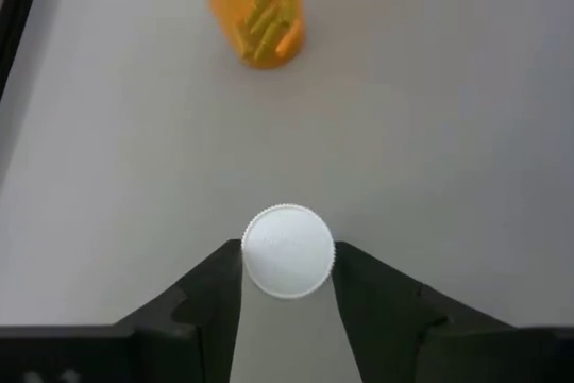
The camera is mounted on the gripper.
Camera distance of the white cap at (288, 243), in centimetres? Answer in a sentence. The distance between the lens and the white cap at (288, 243) is 9.3 centimetres.
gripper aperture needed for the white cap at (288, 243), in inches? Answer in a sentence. The real width of the white cap at (288, 243) is roughly 1.0 inches.
